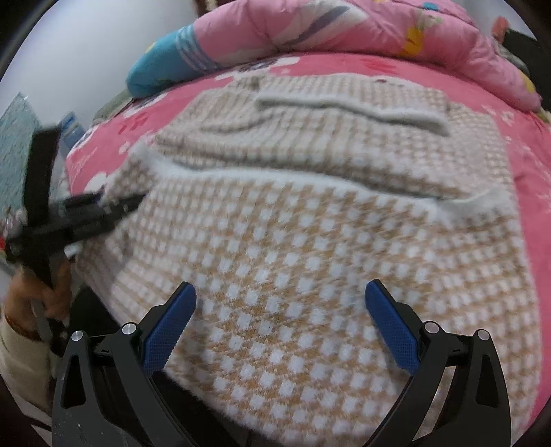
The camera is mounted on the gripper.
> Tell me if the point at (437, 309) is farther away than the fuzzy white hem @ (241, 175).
no
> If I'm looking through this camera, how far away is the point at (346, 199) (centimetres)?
11.3
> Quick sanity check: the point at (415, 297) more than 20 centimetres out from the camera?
no
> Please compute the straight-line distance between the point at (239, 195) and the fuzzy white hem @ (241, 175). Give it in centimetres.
1.6
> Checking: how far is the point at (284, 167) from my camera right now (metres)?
0.135
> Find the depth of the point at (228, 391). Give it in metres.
0.083
